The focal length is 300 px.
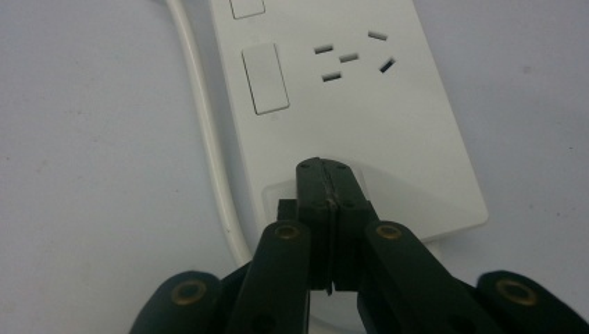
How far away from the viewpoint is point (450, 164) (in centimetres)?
11.2

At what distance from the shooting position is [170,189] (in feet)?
0.46

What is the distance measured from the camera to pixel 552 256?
5.06 inches

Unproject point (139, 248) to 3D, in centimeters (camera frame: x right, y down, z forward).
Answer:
(-6.9, 3.7, 13.4)

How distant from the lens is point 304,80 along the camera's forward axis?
0.396 ft

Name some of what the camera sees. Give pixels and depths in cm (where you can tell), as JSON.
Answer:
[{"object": "round white cord", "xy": [209, 139]}, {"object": "power strip", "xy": [347, 105], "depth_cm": 11.8}, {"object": "flat rectangular rocker switch", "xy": [264, 78], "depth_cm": 12.2}]

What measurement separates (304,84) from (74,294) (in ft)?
0.44

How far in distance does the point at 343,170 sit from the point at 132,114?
0.364 ft

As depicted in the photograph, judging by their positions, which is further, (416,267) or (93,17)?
(93,17)

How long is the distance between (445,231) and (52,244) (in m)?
0.17

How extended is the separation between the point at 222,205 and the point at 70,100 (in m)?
0.10

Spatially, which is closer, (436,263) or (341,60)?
(436,263)

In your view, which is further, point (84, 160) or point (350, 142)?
point (84, 160)

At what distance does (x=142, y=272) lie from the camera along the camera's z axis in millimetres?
132

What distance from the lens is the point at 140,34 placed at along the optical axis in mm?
157

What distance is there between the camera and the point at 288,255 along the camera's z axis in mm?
64

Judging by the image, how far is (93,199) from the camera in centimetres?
13.9

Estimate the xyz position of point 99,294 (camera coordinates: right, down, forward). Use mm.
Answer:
(-85, 56, 131)
